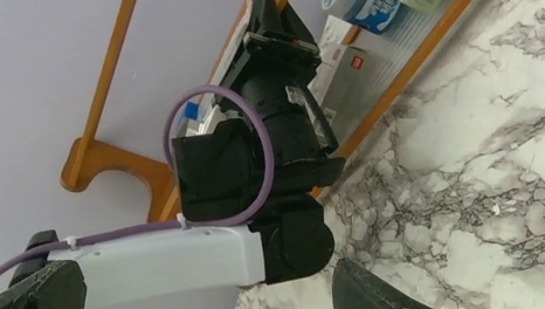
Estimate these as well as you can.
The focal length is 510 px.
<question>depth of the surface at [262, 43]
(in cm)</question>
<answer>Looks like 45.1 cm.</answer>
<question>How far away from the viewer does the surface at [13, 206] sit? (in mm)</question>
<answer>Roughly 727 mm from the viewpoint.</answer>
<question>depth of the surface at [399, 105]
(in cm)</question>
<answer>The surface at [399, 105] sits about 54.2 cm away.</answer>
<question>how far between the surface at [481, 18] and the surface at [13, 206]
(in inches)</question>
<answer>~25.8 in</answer>
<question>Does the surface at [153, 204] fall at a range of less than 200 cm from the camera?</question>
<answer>yes</answer>
